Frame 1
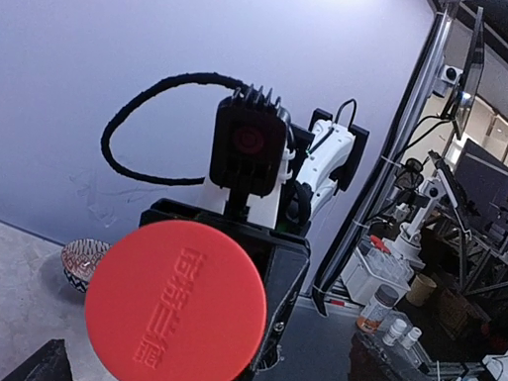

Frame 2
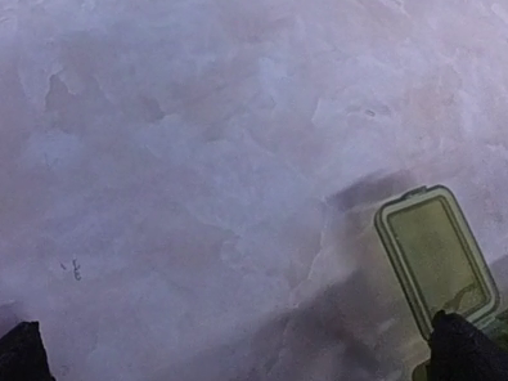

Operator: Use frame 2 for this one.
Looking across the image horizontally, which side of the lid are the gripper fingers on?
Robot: left
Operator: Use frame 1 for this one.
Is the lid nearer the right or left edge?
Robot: left
